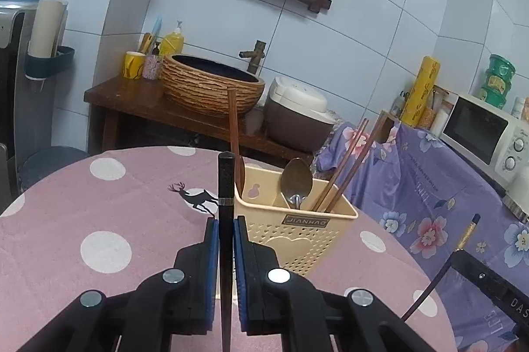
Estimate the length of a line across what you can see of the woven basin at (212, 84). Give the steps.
Physical size ≈ 34.6 cm
Edges: (160, 74), (257, 101)
Apparent size = √((257 - 160)² + (101 - 74)²) = 101 px
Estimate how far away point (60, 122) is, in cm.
89.0
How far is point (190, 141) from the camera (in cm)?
114.8
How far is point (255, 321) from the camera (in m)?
0.062
